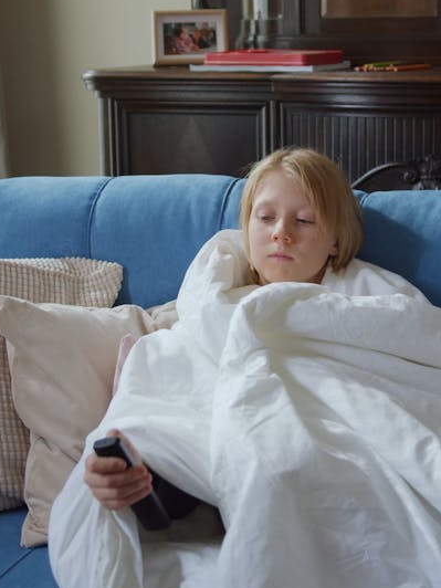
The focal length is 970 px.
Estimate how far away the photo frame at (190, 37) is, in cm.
304.9
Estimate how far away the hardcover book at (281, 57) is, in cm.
269.3
